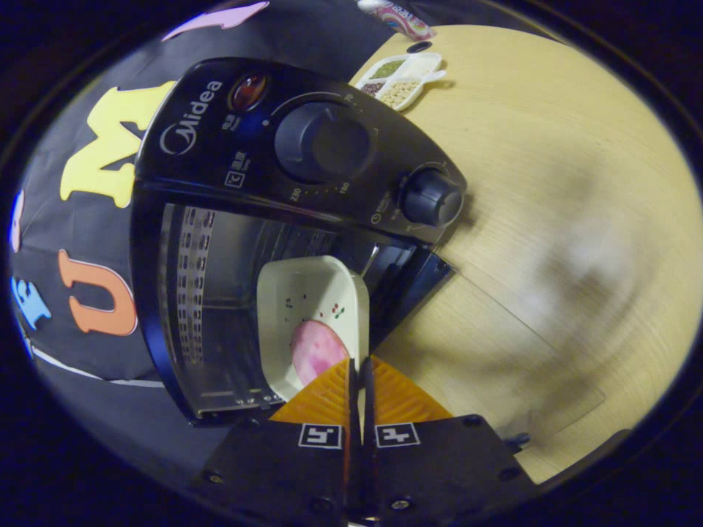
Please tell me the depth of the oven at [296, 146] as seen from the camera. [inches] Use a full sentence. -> The oven at [296, 146] appears at a camera distance of 2.7 in.
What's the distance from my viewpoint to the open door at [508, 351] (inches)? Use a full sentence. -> The distance between the camera and the open door at [508, 351] comes out to 5.2 in.
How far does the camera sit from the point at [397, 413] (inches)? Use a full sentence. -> In camera coordinates, the point at [397, 413] has a depth of 3.0 in.
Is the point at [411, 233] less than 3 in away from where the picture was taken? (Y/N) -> N
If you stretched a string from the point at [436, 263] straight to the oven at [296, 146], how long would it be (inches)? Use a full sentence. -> From the point at [436, 263] to the oven at [296, 146] it is 5.1 in.
